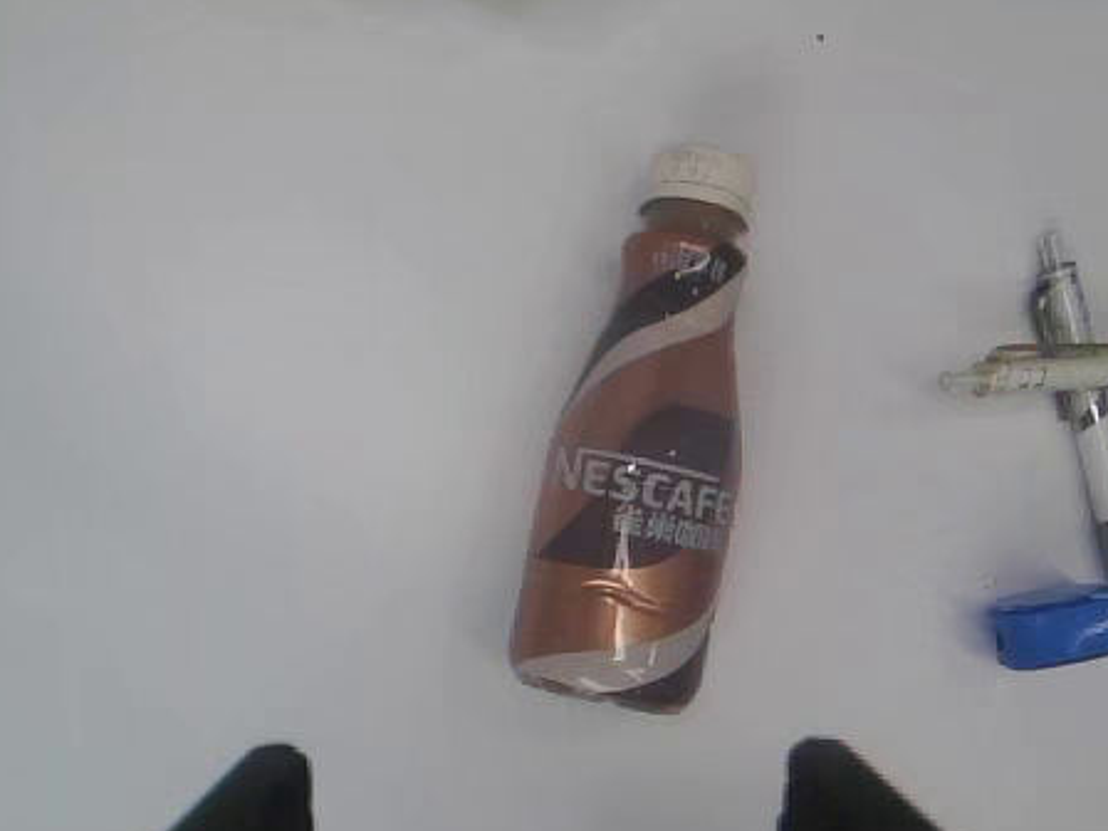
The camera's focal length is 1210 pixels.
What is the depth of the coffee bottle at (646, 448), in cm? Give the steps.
Actual size ≈ 16.2 cm
Edge pixels: (598, 698), (706, 147)
Size in the image = √((706 - 598)² + (698 - 147)²) = 561 px
Depth = focal length · actual size / size in the image = 1210 · 16.2 / 561 = 34.9 cm
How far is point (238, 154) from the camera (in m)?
0.39
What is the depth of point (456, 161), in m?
0.39
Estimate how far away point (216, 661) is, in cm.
38.8
